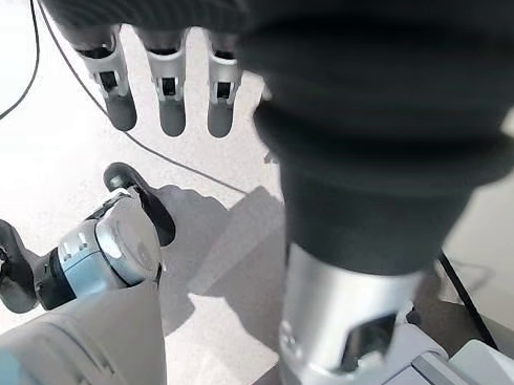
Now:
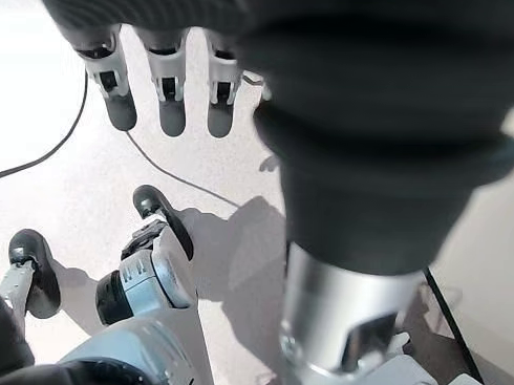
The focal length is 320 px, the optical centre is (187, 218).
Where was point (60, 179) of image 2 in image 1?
[24, 163]
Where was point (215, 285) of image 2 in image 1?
[203, 266]
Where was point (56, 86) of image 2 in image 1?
[8, 60]
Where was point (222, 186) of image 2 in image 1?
[201, 158]
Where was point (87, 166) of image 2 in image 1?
[52, 146]
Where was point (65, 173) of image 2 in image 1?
[29, 156]
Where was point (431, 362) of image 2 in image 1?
[438, 330]
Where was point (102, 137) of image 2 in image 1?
[65, 114]
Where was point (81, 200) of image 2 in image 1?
[49, 184]
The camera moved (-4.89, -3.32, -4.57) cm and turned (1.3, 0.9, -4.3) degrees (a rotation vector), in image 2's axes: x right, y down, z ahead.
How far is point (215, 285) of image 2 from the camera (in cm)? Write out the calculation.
In image 1: (203, 266)
Lens distortion: small
With the camera's turn undone = (203, 266) rotated by (-1.3, -0.9, 4.3) degrees = (194, 274)
Shift in x = 194 - 215 = -21 px
Pixels from centre = 194 - 187 = 7 px
Depth = (focal length × move right - pixels from centre × move ahead) / shift = (320 × (-4.89) - 7 × (-4.57)) / (-21) = (-1564.8 - (-31.99)) / (-21) = -1532.81 / (-21) = 73.0 cm
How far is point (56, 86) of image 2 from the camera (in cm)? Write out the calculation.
In image 1: (8, 60)
Lens distortion: too large to triangulate
Estimated depth ≈ 61.3 cm
